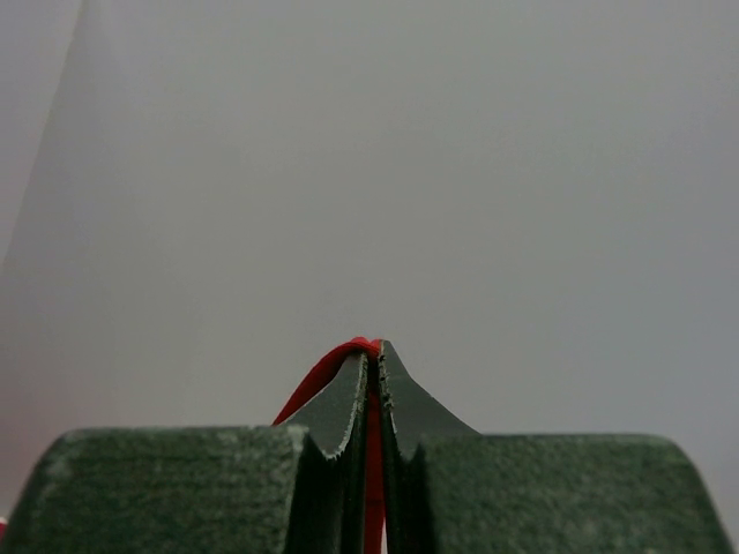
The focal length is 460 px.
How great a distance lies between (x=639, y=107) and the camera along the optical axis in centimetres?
54.3

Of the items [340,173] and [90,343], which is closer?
[340,173]

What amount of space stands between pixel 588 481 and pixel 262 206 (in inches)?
26.25

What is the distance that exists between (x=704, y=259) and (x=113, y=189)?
0.837 meters

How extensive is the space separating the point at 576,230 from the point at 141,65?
667 millimetres

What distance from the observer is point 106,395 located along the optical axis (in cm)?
74.3

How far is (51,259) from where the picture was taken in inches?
29.08

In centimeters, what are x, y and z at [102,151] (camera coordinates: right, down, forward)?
(-43.1, -20.6, 69.9)

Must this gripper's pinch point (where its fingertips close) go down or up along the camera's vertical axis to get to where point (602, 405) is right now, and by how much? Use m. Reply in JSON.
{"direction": "down", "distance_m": 0.144}

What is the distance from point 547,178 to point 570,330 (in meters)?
0.201

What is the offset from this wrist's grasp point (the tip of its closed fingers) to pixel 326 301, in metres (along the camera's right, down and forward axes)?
(-0.074, 0.007, 0.508)

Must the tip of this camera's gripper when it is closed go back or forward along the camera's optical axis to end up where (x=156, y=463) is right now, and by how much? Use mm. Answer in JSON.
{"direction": "back", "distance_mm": 117}

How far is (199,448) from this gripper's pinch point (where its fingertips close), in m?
0.117

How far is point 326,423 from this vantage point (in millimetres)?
80

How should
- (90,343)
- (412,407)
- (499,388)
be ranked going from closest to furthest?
(412,407) → (499,388) → (90,343)

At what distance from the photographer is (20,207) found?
739mm

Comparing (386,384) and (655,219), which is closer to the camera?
(386,384)

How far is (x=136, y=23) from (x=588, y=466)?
0.837 metres

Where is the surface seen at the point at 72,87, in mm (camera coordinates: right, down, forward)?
(-477, -307, 697)

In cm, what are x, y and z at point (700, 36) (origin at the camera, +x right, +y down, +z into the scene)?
(37.5, -29.0, 52.4)

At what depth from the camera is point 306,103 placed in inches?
24.75

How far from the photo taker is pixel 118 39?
67.3 cm

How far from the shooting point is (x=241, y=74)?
2.108ft

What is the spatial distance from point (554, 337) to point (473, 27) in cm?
41.5

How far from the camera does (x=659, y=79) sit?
0.535 meters

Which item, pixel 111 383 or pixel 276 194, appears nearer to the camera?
pixel 276 194

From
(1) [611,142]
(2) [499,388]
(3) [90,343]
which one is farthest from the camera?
(3) [90,343]
